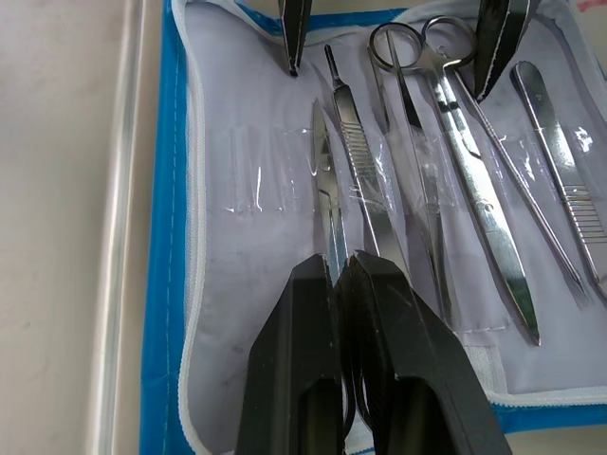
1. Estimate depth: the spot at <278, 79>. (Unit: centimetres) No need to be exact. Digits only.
15
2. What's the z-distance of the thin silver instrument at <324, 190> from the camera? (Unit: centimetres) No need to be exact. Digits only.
12
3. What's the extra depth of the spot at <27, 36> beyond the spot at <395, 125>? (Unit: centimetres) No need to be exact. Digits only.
3
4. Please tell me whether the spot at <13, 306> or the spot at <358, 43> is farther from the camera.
spot at <358, 43>
